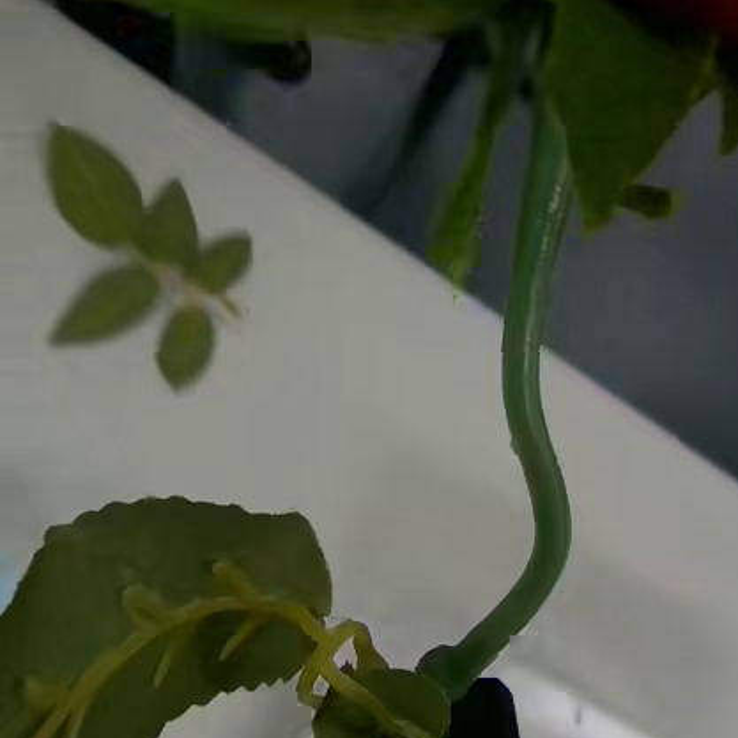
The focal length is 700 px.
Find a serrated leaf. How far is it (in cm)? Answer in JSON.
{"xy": [110, 303], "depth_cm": 36.5}
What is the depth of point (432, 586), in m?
0.378
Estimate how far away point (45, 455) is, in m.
0.333
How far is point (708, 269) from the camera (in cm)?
155.2
